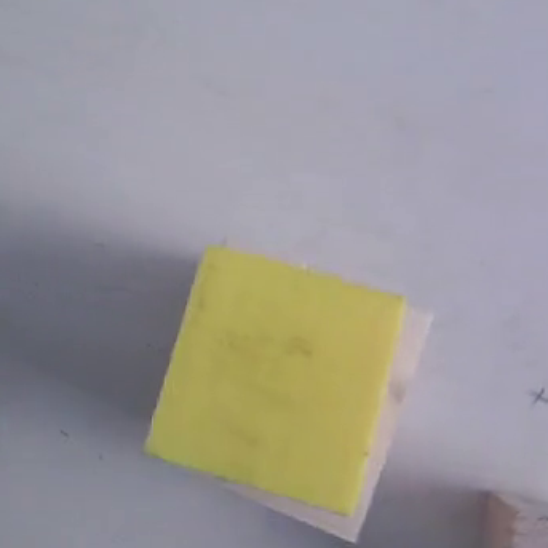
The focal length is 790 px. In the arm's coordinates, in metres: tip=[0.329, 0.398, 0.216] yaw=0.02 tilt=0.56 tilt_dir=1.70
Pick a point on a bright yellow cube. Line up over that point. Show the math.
Bright yellow cube: at (270, 401)
Spot straight below the gripper: (309, 364)
Gap right in the picture ≈ -0.010 m
Gap up in the picture ≈ -0.011 m
Picture right, in the arm's axes = (cos(yaw), sin(yaw)) = (cos(0.02), sin(0.02)) = (1.000, 0.020)
Picture up, in the arm's axes = (-sin(yaw), cos(yaw)) = (-0.020, 1.000)
Move = gap right · picture right + gap up · picture up = -0.010 · (1.000, 0.020) + (-0.011) · (-0.020, 1.000) = (-0.010, -0.011) m
New position = tip + move = (0.329, 0.398) + (-0.010, -0.011) = (0.319, 0.387) m
Length of the move = √((-0.010)² + (-0.011)²) = 0.015 m
Lined up to begin with (within 0.02 m)? 0.015 < 0.02, so yes
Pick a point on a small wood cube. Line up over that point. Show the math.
Small wood cube: at (537, 542)
Spot straight below the gripper: (309, 364)
Gap right in the picture ≈ 0.083 m
Gap up in the picture ≈ -0.065 m
Picture right, in the arm's axes = (cos(yaw), sin(yaw)) = (cos(0.02), sin(0.02)) = (1.000, 0.020)
Picture up, in the arm's axes = (-sin(yaw), cos(yaw)) = (-0.020, 1.000)
Move = gap right · picture right + gap up · picture up = 0.083 · (1.000, 0.020) + (-0.065) · (-0.020, 1.000) = (0.084, -0.063) m
New position = tip + move = (0.329, 0.398) + (0.084, -0.063) = (0.413, 0.335) m
Length of the move = √(0.084² + (-0.063)²) = 0.105 m
Lined up to begin with (within 0.02 m)? 0.105 ≥ 0.02, so no
